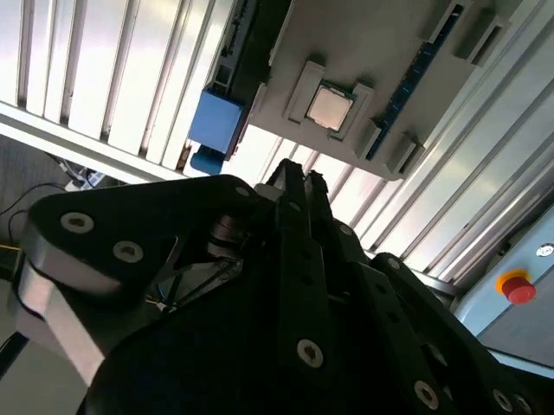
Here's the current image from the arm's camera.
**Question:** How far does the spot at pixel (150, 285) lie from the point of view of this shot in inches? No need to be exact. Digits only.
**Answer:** 3

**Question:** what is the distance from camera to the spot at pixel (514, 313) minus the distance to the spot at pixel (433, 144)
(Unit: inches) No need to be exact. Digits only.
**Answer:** 3

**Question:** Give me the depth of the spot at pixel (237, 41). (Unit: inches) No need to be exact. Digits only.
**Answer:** 6

